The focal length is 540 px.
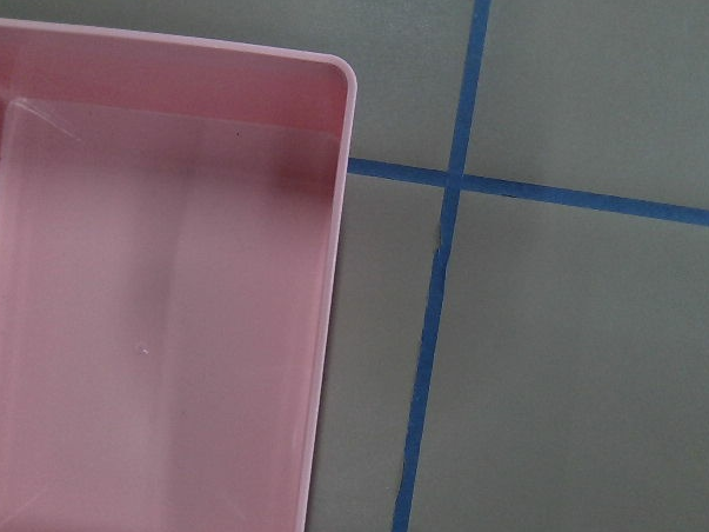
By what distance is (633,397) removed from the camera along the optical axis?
35.1cm

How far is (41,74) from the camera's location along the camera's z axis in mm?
314

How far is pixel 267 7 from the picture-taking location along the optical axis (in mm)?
355

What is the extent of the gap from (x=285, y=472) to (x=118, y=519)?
11.5 cm

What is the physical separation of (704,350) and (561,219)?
0.125 meters

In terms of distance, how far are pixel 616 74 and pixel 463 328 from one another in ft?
0.627

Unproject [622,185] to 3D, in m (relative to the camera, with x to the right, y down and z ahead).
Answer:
(0.172, -0.052, 0.352)

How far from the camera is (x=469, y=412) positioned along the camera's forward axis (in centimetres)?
35.2

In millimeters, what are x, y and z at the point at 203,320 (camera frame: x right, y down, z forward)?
(-98, 36, 354)

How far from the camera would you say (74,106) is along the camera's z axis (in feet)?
1.164

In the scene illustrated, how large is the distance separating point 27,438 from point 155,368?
97 mm

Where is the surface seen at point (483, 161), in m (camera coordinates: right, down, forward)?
(0.084, -0.067, 0.353)

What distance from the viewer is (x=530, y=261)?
13.87 inches

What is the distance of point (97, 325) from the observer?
1.163ft

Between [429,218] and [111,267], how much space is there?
0.691 feet

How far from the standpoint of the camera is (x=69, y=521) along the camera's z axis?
0.354m

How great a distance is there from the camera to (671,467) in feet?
1.150

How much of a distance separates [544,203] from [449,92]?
0.094m
